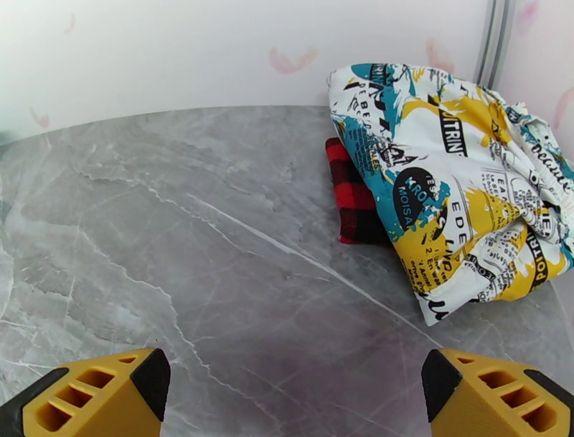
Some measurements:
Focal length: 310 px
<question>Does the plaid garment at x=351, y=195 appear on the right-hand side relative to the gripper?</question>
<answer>Yes</answer>
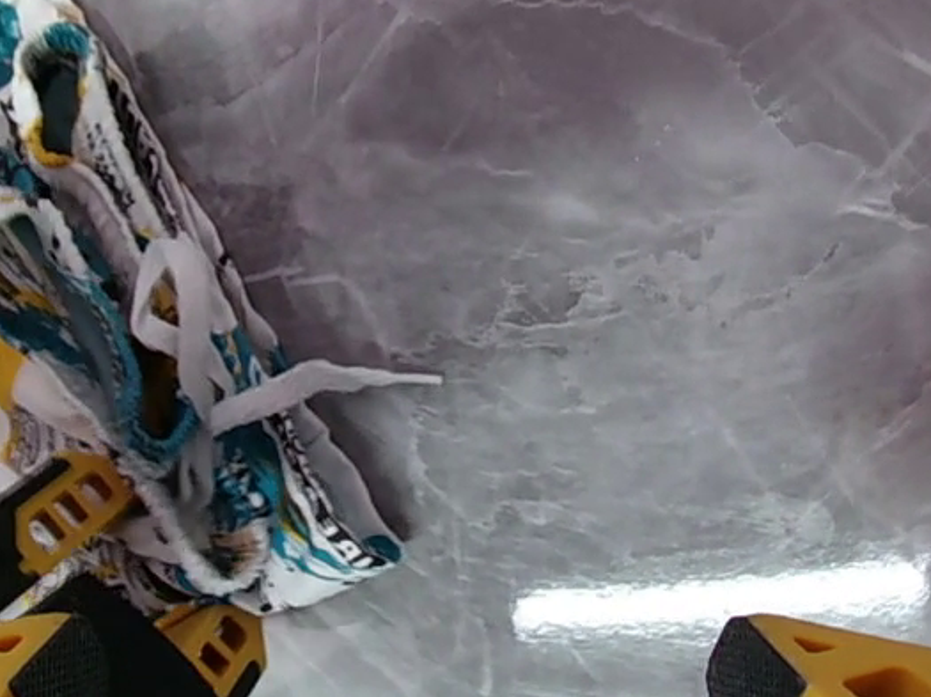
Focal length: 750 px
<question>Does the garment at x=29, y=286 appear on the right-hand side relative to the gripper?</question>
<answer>No</answer>
